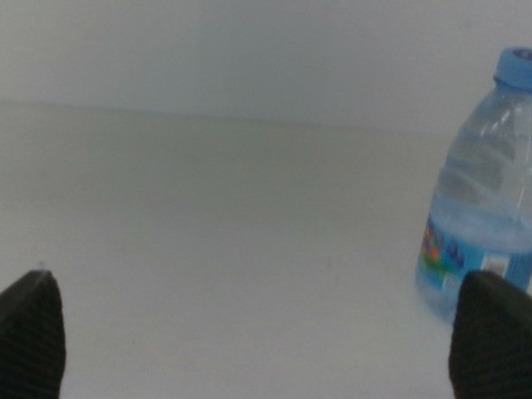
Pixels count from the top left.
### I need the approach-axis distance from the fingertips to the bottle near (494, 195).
0.228 m

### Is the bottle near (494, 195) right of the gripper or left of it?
right

